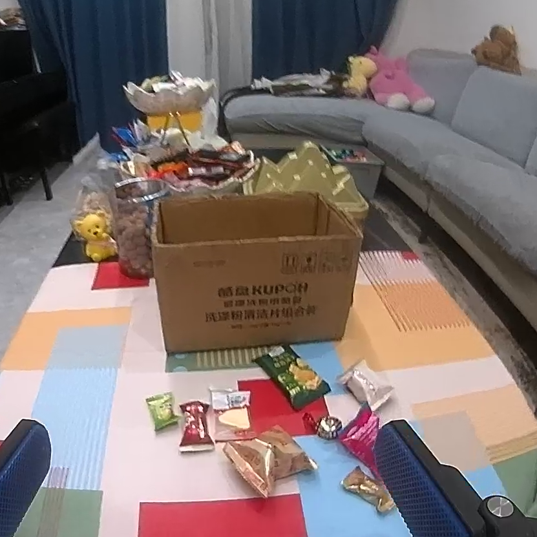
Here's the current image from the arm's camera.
### More than 20 inches wide: is that true of the cardboard box at pixel 247,269? Write 1 for yes and 0 for no.
0

